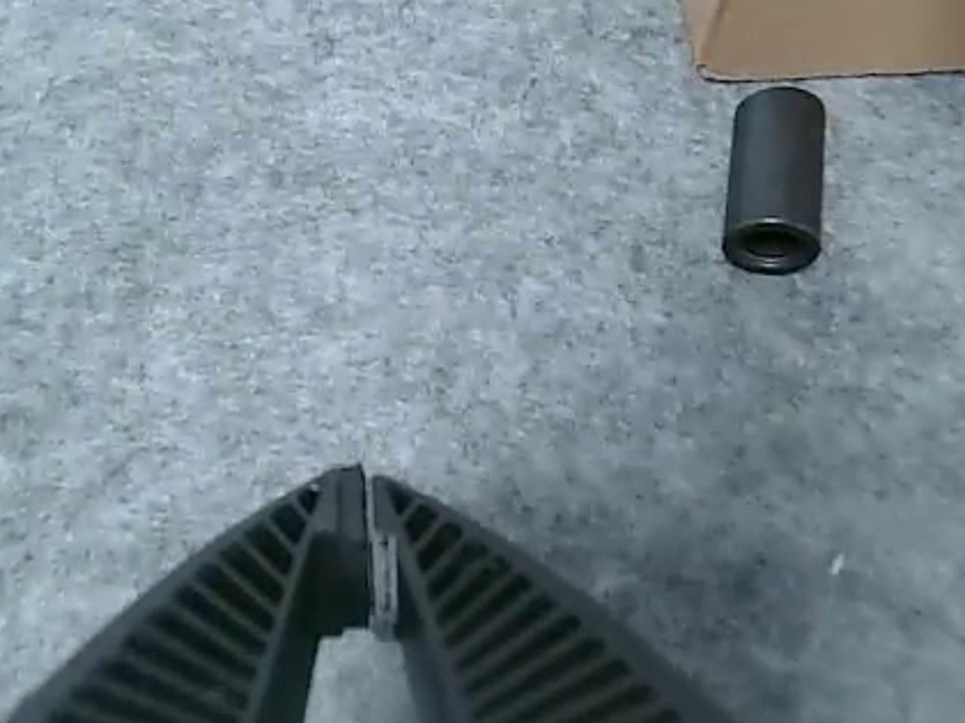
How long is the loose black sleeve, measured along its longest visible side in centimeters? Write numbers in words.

four centimetres

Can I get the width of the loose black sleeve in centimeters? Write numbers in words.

two centimetres

